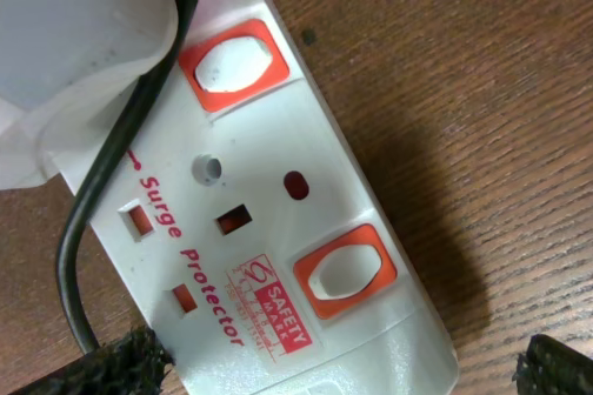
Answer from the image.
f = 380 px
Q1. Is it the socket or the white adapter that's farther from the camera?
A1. The socket

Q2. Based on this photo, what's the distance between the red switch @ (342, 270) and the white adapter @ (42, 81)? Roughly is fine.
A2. 7 centimetres

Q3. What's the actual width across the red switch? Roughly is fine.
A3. 2 centimetres

